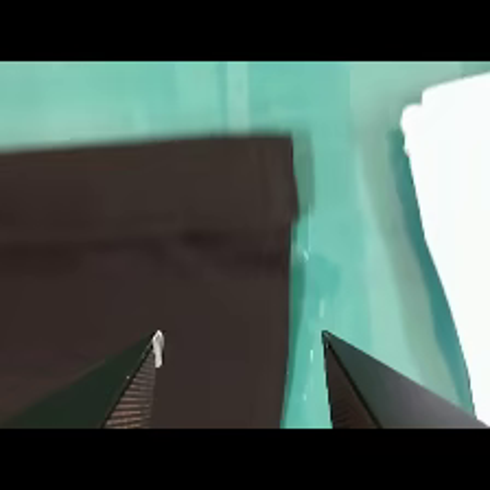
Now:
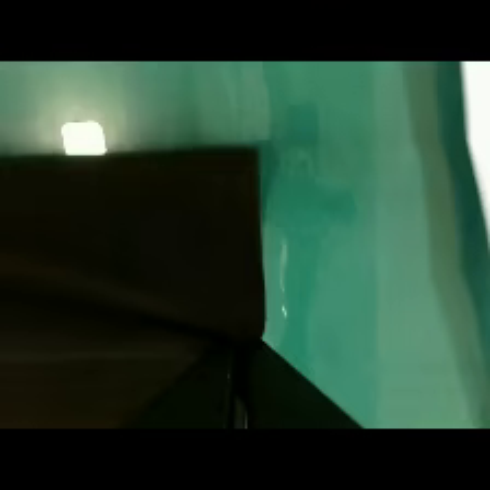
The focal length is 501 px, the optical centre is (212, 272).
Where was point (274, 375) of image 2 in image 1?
on the gripper
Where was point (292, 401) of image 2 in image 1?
on the gripper
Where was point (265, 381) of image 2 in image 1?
on the gripper
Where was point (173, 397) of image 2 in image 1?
on the gripper
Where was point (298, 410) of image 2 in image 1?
on the gripper
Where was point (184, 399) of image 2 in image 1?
on the gripper
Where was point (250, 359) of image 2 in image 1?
on the gripper
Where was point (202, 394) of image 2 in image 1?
on the gripper
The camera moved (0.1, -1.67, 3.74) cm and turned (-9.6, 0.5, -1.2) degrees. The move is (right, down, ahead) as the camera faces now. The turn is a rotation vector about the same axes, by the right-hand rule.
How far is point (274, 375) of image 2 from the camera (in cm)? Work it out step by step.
Match in image 1: it moves with the camera, so can't triangulate
Estimated depth ≈ 13.0 cm
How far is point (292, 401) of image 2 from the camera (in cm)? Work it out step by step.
Match in image 1: it moves with the camera, so can't triangulate
Estimated depth ≈ 11.5 cm
